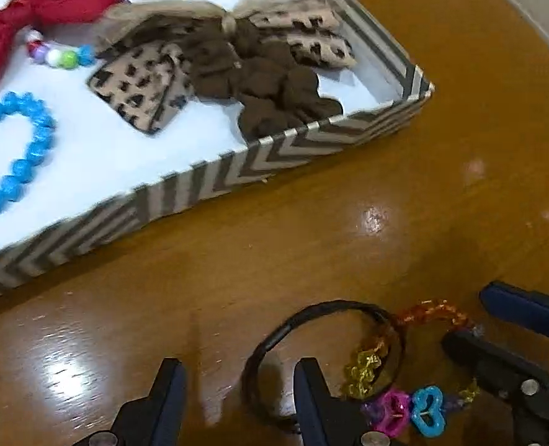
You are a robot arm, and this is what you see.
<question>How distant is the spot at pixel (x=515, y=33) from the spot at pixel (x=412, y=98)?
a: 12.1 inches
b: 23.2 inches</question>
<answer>a</answer>
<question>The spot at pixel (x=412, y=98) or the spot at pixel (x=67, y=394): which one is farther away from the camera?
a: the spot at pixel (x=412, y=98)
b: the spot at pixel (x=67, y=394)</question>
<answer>a</answer>
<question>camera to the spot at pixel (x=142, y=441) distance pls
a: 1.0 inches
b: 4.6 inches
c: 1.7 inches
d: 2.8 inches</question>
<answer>d</answer>
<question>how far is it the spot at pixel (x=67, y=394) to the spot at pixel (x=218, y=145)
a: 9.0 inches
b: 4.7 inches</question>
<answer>b</answer>
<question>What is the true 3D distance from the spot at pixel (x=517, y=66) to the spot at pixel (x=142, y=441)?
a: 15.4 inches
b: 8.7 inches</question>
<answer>a</answer>
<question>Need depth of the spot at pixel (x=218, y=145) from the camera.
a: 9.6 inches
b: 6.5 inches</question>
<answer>b</answer>
